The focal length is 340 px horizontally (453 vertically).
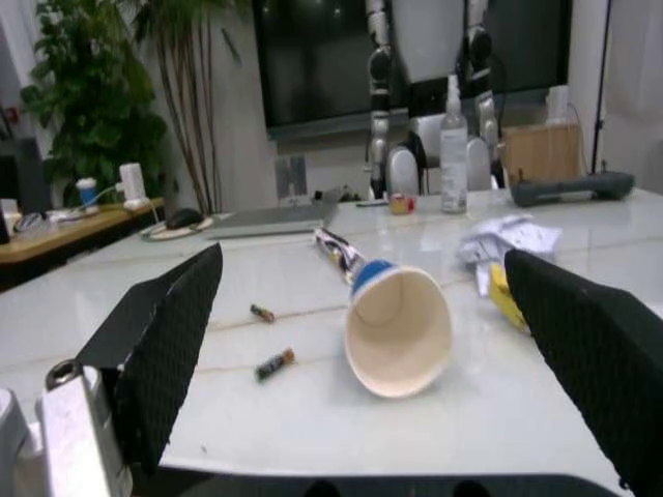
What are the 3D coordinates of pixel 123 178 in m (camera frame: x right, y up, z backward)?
(-1.060, 0.269, -1.705)

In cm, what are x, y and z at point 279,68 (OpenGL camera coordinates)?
(-36.8, 97.5, -241.8)

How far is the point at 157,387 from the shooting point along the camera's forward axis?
0.262 feet

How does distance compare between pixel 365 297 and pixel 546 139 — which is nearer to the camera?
pixel 365 297

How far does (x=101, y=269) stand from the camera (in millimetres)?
718

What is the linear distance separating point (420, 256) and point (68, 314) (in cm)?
57.6

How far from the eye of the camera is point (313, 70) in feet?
7.763

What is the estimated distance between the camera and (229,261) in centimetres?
65.8

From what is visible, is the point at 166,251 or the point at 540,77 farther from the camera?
the point at 540,77

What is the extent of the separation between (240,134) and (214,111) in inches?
10.29

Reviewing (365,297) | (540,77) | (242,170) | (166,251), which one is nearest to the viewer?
(365,297)

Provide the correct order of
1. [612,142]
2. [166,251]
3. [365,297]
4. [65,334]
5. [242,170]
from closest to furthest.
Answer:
[365,297] < [65,334] < [166,251] < [612,142] < [242,170]

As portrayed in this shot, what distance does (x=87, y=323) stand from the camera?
494mm

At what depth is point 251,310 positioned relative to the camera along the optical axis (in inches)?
17.65

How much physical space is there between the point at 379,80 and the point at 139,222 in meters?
1.307

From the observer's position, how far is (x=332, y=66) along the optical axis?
2.335 metres

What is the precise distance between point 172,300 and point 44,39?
327.5 cm

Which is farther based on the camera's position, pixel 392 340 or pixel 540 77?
pixel 540 77

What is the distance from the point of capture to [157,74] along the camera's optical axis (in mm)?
2646

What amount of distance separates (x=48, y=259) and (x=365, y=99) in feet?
6.156

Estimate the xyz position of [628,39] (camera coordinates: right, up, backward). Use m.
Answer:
(1.375, 0.721, -1.539)

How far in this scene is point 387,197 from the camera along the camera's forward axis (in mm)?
1024

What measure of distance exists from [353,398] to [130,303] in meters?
0.238
